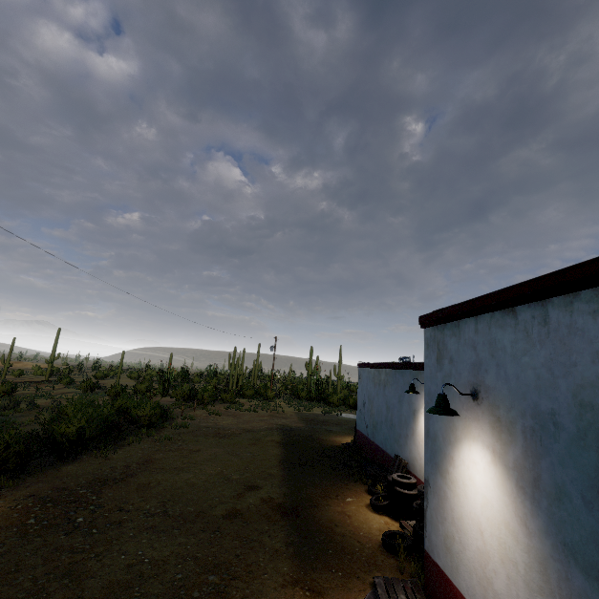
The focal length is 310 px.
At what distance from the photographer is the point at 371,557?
638cm

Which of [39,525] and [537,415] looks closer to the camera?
[537,415]

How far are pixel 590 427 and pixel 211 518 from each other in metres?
7.93

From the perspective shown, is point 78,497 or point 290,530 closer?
point 290,530

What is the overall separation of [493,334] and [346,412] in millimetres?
32751

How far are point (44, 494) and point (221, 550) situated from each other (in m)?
5.95

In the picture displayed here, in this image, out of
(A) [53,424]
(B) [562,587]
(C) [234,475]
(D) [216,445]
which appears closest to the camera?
(B) [562,587]

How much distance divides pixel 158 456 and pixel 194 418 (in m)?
8.75

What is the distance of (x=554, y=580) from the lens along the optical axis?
10.0 feet

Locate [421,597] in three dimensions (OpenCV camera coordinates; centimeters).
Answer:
(209, 510, 518)

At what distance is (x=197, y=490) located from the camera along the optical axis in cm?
905

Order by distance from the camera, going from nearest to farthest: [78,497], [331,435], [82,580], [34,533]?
[82,580], [34,533], [78,497], [331,435]

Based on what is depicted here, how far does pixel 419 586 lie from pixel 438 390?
3506 millimetres

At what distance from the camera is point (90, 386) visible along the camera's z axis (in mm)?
38861

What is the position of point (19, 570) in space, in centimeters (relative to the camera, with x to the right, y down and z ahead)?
(-487, 474, 534)

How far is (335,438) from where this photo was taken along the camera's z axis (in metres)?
17.7

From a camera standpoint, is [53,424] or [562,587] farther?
[53,424]

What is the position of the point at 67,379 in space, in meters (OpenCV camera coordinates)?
(-35.44, 12.41, 46.96)

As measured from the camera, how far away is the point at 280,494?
916 cm

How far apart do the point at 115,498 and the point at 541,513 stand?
381 inches

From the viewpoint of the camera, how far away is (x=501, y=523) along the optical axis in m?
3.82

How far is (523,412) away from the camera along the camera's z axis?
366 centimetres

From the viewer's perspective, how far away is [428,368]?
238 inches
